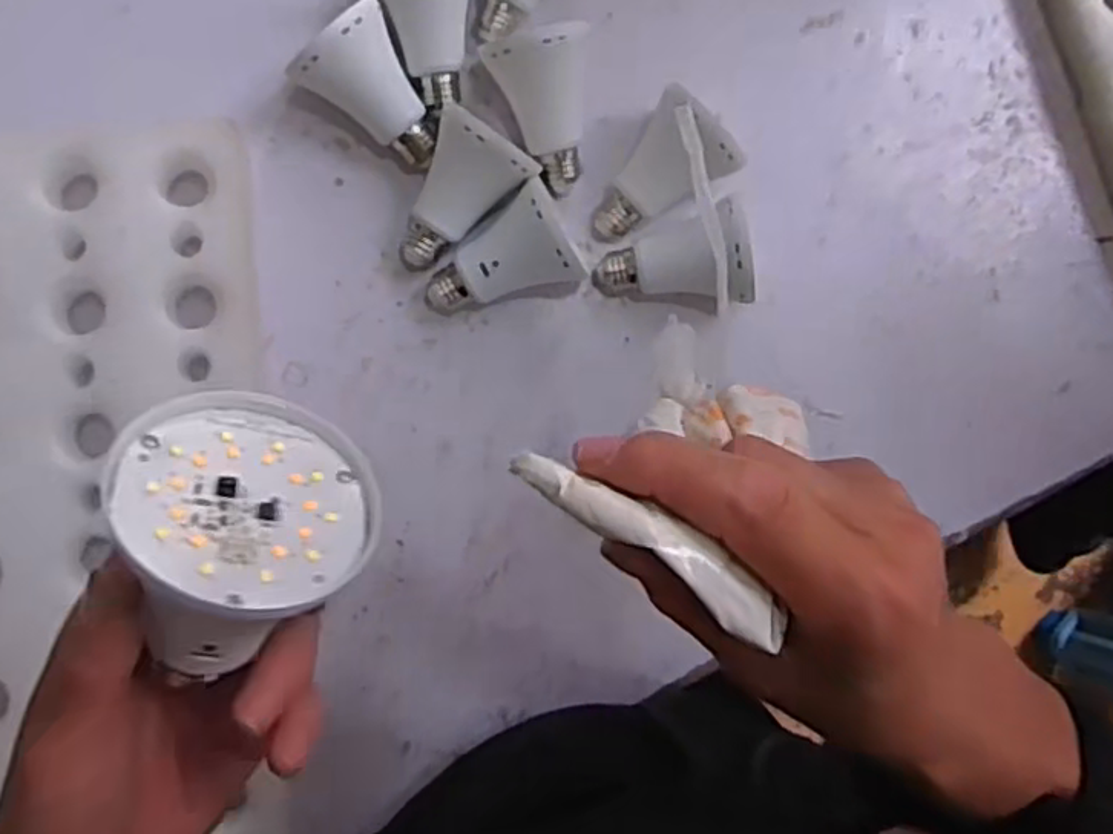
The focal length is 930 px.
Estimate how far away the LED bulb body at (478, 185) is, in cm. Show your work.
Opposite edges: (499, 133), (403, 264)
Real span ≈ 9.4 cm
Apparent span = √((499 − 403)² + (264 − 133)²) = 162 px
Depth = focal length × real span ÷ apparent span = 930 × 9.4 ÷ 162 = 54.0 cm
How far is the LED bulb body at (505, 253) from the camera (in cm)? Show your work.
Opposite edges: (425, 300), (565, 231)
Real span ≈ 9.2 cm
Apparent span = √((565 − 425)² + (300 − 231)²) = 156 px
Depth = focal length × real span ÷ apparent span = 930 × 9.2 ÷ 156 = 54.8 cm
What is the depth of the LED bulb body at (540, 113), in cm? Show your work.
Opposite edges: (489, 43), (565, 194)
Real span ≈ 10.0 cm
Apparent span = √((565 − 489)² + (194 − 43)²) = 169 px
Depth = focal length × real span ÷ apparent span = 930 × 10.0 ÷ 169 = 55.0 cm
